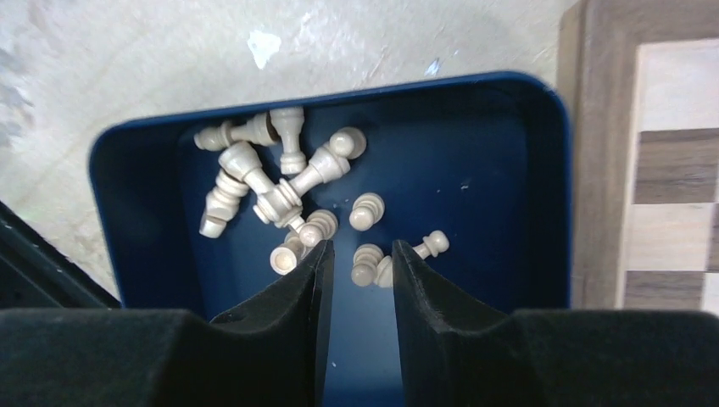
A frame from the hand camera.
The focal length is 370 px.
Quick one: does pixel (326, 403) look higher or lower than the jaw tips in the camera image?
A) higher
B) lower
B)
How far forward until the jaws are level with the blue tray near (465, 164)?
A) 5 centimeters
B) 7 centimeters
A)
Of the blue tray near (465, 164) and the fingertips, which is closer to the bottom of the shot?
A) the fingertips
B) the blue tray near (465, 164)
A)
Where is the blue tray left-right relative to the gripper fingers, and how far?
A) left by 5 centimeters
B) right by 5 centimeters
B)
